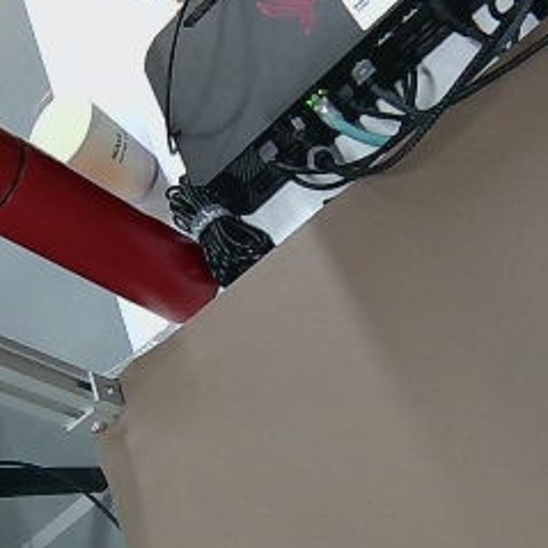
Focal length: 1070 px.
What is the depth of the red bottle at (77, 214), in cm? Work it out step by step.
Physical size: about 6.0 cm
Edge pixels: (53, 261), (93, 184)
Size in the image = sqrt((93 - 53)^2 + (261 - 184)^2) = 87 px
Depth = focal length * physical size / size in the image = 1070 * 6.0 / 87 = 73.8 cm
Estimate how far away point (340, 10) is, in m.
0.742
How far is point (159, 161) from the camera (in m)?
0.898
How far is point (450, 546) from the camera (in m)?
0.547
